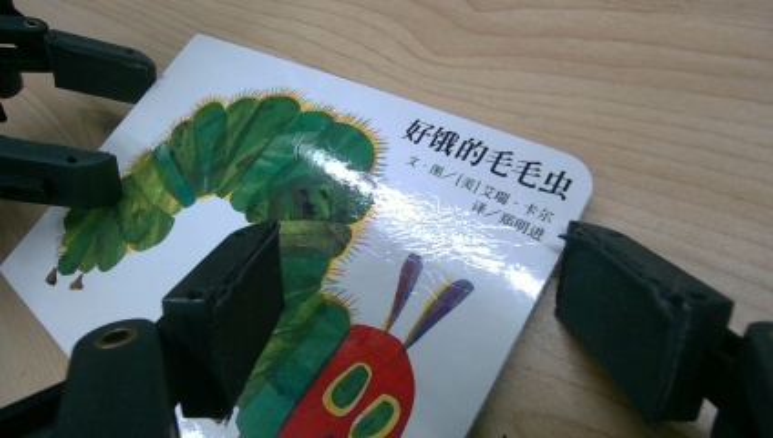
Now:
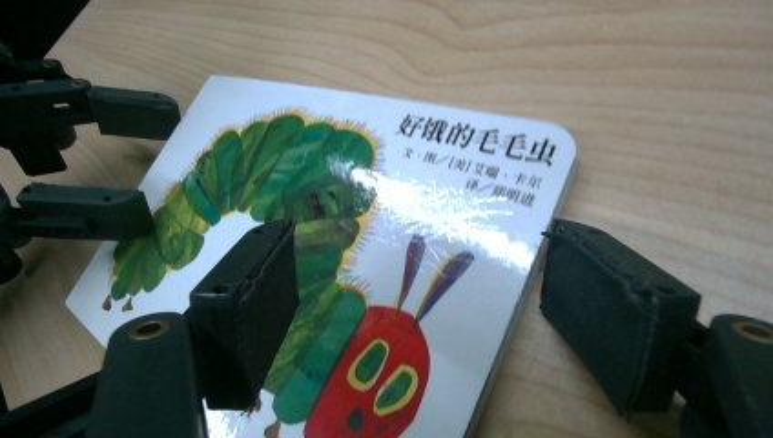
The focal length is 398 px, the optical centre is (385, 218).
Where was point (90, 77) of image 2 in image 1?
[43, 17]
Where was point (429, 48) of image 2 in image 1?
[440, 27]
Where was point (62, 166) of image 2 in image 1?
[4, 117]
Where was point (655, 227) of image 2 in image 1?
[670, 226]
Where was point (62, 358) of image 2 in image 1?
out of view
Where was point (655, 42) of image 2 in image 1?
[674, 46]
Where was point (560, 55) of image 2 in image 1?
[578, 49]
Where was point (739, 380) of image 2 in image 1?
on the gripper
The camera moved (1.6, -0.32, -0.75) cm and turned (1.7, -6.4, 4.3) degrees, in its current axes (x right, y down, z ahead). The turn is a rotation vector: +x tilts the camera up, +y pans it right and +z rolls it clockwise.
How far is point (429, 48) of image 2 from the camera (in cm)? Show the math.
In image 1: (440, 27)
Lens distortion: small
With the camera's turn undone = (440, 27) rotated by (-1.7, 6.4, -4.3) degrees = (471, 32)
Shift in x = 471 - 429 = 42 px
Pixels from centre = 471 - 385 = 86 px
Depth = (focal length * move right - pixels from centre * move ahead) / shift = (398 * 1.6 - 86 * (-0.75)) / 42 = (636.8 - (-64.5)) / 42 = 701.3 / 42 = 16.7 cm
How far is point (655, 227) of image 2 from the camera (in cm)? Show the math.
In image 1: (670, 226)
Lens distortion: small
With the camera's turn undone = (670, 226) rotated by (-1.7, 6.4, -4.3) degrees = (744, 214)
Shift in x = 744 - 655 = 89 px
Pixels from centre = 744 - 385 = 359 px
Depth = (focal length * move right - pixels from centre * move ahead) / shift = (398 * 1.6 - 359 * (-0.75)) / 89 = (636.8 - (-269.25)) / 89 = 906.05 / 89 = 10.2 cm
